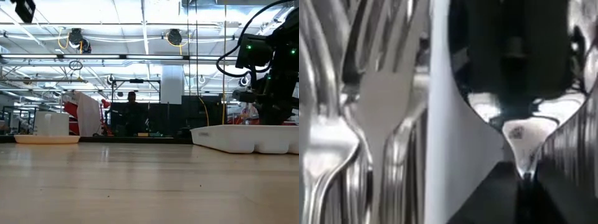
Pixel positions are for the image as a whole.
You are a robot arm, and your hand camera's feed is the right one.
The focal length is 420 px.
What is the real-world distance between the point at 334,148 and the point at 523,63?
0.205 feet

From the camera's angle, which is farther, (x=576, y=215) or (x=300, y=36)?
(x=300, y=36)

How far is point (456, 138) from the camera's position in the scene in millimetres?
106

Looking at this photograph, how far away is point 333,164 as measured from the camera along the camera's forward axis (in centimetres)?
12.5

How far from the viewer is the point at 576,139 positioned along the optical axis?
0.363 feet

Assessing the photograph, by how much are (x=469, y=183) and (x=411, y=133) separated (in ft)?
0.08

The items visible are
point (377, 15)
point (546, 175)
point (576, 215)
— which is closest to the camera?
point (576, 215)

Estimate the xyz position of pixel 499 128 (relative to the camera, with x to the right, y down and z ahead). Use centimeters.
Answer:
(1.2, 0.4, 9.8)

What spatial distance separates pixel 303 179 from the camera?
0.420ft

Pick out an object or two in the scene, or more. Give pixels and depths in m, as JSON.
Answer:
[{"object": "spoon", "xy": [522, 26], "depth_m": 0.095}]

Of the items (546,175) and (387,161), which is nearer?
(546,175)

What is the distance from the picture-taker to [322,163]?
0.13 m

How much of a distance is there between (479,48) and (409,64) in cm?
2.9

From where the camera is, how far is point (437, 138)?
0.10 m

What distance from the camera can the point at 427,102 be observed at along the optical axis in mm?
118

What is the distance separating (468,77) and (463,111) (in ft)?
0.04

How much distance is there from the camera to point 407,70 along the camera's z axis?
12.0cm

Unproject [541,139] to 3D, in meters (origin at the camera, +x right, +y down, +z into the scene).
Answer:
(0.022, 0.007, 0.097)
